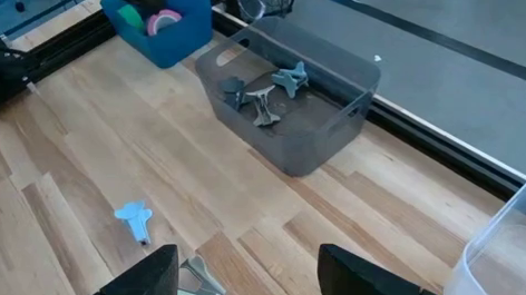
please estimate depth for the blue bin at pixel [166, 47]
57.1 cm

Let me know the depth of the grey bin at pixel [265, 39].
50.7 cm

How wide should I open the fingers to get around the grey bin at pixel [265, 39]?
20.8 cm

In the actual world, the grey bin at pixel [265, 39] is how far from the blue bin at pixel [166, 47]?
16.2 cm

